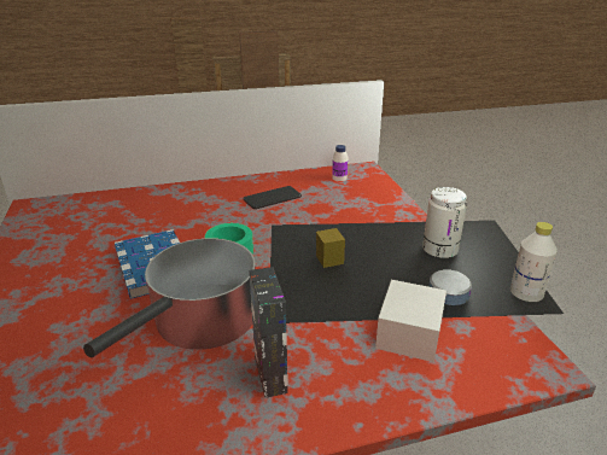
* **depth at the jar at <444, 222>:** 112.5 centimeters
* **farther object (the can at <453, 286> | the box at <269, 331>):** the can
* **the block at <330, 248> z-depth:** 112.6 centimeters
* **measured distance the spot at <418, 228> to the block at <330, 248>:** 29.3 centimeters
* **closer one (the spot at <227, 263>, the spot at <321, 426>):** the spot at <321, 426>
* **the spot at <418, 228> z-depth:** 129.6 centimeters
* **camera depth of the spot at <584, 431>:** 168.2 centimeters
